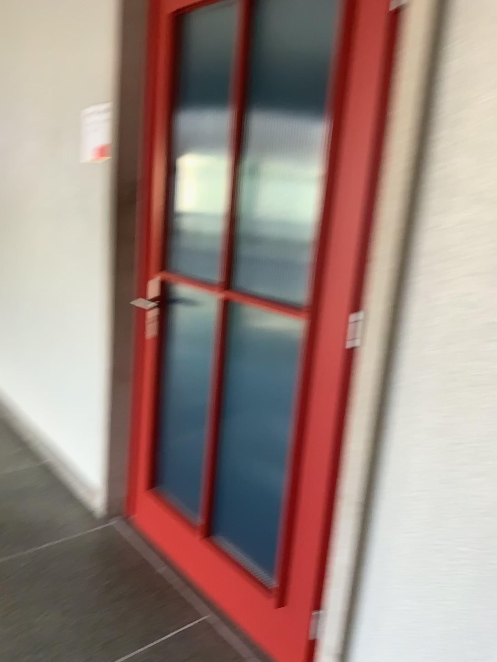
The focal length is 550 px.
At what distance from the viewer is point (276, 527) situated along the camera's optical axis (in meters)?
1.70

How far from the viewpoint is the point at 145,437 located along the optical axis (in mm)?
2244

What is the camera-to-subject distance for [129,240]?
2148 millimetres

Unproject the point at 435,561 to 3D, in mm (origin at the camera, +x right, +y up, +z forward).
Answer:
(406, -508, 1211)

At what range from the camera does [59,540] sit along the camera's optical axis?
2217 mm

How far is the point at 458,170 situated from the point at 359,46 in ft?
1.46

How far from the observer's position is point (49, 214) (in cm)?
274

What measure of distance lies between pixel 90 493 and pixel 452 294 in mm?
1979

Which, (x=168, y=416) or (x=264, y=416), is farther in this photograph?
(x=168, y=416)

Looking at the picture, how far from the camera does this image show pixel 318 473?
1.53m

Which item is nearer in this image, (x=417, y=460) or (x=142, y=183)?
(x=417, y=460)

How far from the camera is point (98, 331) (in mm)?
2410

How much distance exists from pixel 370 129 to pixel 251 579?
55.4 inches

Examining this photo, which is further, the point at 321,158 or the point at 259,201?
the point at 259,201

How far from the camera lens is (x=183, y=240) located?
7.47ft

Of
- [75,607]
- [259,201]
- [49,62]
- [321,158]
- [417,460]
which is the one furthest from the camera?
[49,62]

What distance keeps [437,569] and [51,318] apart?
2.23m

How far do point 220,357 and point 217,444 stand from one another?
320 mm

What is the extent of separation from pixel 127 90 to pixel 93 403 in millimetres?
1334

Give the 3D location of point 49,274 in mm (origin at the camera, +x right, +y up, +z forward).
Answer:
(-1014, 278, 2801)

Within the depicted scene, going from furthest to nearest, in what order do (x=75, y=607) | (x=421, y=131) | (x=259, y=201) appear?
(x=75, y=607) → (x=259, y=201) → (x=421, y=131)

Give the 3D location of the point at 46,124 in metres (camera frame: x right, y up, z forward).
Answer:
(-0.98, 0.99, 2.67)

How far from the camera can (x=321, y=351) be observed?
4.86ft
